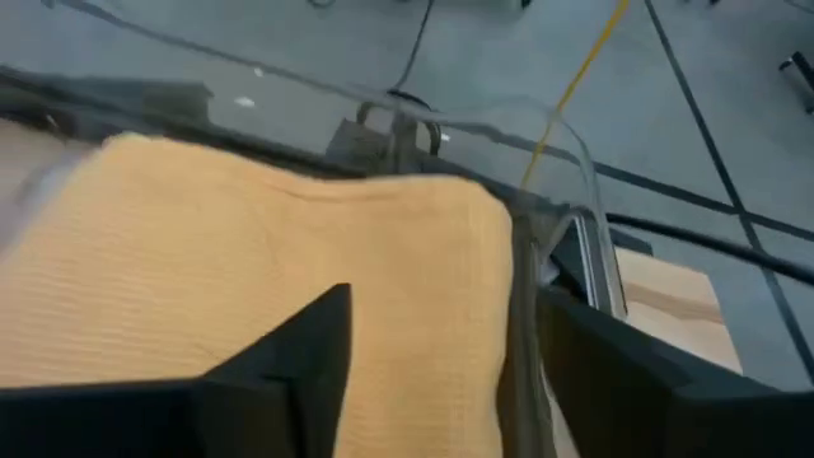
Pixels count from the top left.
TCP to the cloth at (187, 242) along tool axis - 62 mm.
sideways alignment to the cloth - Left by 103 mm.
